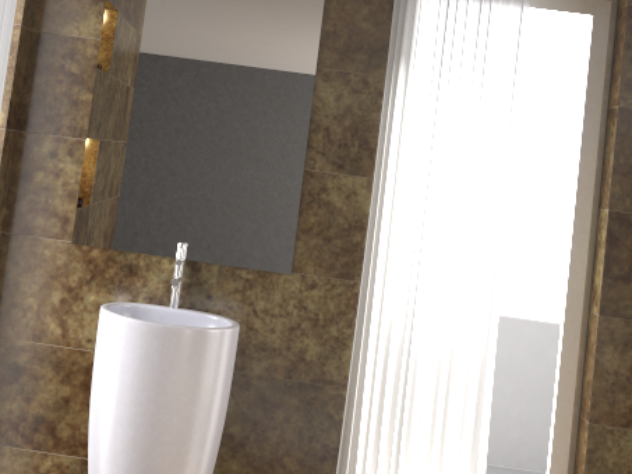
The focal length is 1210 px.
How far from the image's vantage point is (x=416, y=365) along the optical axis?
4.27m

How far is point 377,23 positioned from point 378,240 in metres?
0.75

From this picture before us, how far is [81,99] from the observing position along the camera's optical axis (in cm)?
419

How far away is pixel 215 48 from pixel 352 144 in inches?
23.0

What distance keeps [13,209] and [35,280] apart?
26cm

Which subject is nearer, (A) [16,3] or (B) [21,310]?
(A) [16,3]

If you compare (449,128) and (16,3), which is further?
(449,128)

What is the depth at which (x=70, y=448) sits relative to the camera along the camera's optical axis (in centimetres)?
427

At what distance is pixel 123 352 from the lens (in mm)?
3841

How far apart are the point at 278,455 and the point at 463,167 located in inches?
45.8

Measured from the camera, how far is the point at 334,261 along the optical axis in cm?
427

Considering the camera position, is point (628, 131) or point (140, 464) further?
point (628, 131)

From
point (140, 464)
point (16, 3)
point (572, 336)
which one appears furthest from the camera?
point (572, 336)

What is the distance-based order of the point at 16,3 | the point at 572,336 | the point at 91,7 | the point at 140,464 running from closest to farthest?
the point at 16,3
the point at 140,464
the point at 91,7
the point at 572,336

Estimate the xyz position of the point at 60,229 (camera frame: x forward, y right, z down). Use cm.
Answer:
(422, -89, -2)

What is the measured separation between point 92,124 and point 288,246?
799mm

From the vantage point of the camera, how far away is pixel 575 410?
4.47 m

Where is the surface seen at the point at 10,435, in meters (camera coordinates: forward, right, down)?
(4.25, -1.05, 0.67)

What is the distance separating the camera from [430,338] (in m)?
4.28

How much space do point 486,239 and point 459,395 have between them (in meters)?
0.53

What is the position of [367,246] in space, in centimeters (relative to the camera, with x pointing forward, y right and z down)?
(423, 17, 2)

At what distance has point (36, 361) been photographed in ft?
13.9

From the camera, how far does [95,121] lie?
419 cm
